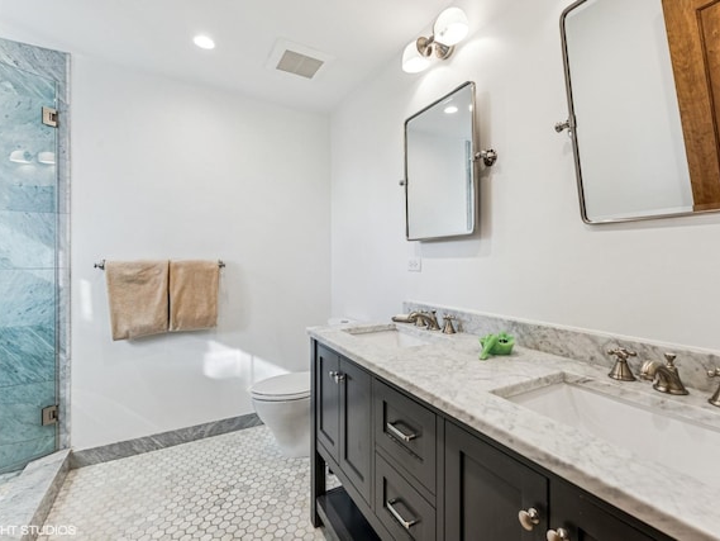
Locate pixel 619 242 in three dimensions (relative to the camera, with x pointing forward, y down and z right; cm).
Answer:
(101, -8, 78)

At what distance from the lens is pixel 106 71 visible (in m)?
2.18

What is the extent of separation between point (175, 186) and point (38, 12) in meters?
0.98

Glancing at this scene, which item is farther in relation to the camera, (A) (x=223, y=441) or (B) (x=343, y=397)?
(A) (x=223, y=441)

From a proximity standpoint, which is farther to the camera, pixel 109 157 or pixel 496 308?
pixel 109 157

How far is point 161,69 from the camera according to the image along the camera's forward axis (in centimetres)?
224

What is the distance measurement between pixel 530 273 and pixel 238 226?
1997mm

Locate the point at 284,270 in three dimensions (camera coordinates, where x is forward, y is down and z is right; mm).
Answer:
(2696, -1, -572)

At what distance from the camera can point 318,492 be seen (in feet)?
5.11

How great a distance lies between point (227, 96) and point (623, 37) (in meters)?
2.35

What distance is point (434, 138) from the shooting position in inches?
67.4

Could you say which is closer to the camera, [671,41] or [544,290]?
[671,41]

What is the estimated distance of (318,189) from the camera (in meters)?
2.81

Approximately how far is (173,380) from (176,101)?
1.83 metres

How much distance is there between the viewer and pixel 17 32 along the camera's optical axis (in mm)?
1929

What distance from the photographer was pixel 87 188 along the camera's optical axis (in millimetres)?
2133

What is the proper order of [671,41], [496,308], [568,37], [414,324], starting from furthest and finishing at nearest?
[414,324], [496,308], [568,37], [671,41]

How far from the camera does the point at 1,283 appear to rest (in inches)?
72.1

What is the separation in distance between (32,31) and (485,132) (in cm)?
239

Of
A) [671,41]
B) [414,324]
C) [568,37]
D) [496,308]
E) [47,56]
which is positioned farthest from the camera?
[47,56]

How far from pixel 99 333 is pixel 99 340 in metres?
0.04

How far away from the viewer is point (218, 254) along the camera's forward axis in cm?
248

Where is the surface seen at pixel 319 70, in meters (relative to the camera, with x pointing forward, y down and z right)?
(2.20, -1.26, -0.25)
